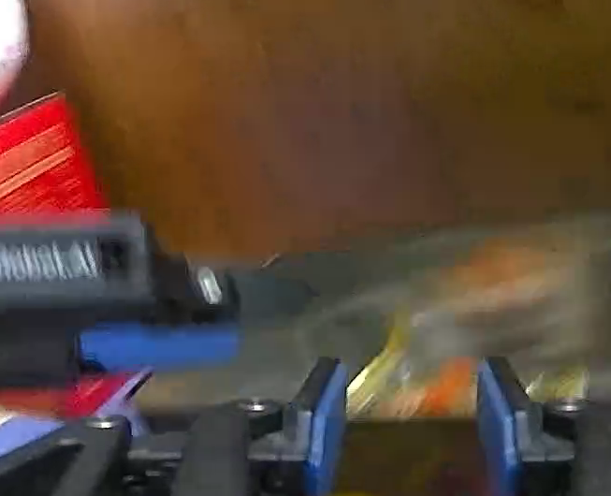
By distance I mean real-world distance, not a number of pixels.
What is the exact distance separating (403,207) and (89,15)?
0.792 ft

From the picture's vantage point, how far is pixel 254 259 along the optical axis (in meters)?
0.46

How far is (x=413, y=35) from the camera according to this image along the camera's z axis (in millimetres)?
315

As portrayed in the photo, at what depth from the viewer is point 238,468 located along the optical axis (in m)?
0.08

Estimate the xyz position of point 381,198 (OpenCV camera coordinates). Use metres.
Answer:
(0.042, -0.027, 0.382)

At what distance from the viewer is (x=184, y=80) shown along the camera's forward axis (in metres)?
0.41

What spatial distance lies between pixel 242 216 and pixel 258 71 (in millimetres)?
104

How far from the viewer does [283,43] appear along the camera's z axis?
357 mm

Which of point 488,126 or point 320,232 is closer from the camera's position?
point 488,126

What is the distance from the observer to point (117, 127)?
18.27 inches

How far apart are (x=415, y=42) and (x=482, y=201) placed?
9.0 centimetres

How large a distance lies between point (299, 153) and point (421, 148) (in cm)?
7.6

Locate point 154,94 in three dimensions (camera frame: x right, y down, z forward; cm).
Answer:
(-9.8, -9.6, 42.8)

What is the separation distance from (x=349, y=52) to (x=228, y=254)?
0.18 metres

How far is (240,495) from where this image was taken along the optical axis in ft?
0.24

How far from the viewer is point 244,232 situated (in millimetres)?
451

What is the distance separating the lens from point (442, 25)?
0.998ft

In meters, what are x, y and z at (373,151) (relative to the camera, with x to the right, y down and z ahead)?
(0.036, -0.052, 0.367)

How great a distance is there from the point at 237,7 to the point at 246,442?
31.3cm
